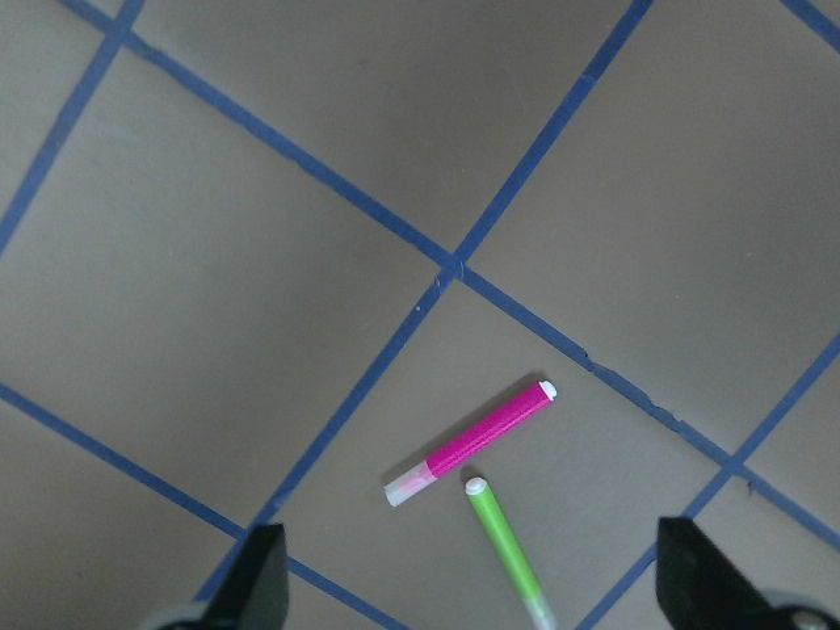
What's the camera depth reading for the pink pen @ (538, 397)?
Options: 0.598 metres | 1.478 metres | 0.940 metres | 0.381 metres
0.381 metres
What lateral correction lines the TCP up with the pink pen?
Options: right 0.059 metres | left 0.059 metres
right 0.059 metres
